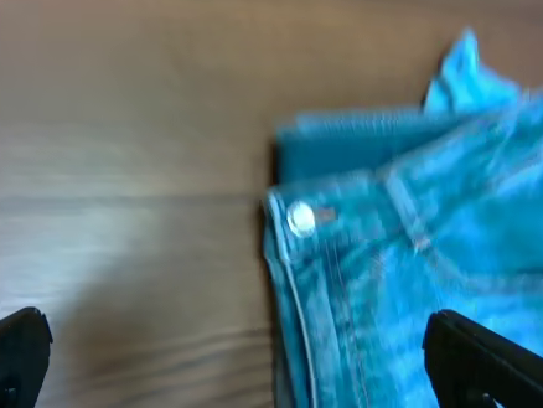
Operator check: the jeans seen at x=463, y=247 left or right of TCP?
right
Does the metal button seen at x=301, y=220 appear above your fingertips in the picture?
yes
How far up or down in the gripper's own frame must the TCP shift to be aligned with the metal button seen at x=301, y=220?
down: 4.0cm
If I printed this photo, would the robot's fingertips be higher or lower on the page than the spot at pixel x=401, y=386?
higher
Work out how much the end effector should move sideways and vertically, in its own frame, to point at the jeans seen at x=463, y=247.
right: 13.4cm, down: 6.2cm
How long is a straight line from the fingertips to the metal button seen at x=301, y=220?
13.4cm
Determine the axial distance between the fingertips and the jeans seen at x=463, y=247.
12.9cm
